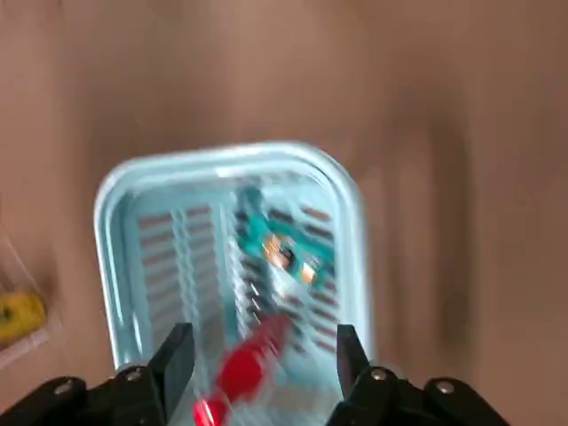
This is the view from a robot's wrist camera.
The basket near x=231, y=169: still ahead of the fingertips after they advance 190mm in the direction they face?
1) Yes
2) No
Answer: 2)
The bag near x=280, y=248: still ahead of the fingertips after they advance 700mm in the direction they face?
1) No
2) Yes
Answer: 1)
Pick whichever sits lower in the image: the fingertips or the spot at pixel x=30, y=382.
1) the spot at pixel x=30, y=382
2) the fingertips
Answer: 1)
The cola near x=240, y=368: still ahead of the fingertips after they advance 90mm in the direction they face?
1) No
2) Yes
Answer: 2)
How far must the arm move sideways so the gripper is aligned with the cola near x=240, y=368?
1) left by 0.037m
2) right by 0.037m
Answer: 1)
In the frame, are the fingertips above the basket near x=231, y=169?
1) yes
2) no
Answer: 2)
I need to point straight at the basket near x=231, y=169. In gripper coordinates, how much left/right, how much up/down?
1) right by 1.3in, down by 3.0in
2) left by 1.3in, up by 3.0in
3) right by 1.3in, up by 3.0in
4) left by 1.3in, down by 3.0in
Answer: 2)
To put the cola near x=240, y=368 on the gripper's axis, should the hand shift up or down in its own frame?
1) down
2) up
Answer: 1)
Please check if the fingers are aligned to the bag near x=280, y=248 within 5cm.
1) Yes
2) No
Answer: 1)
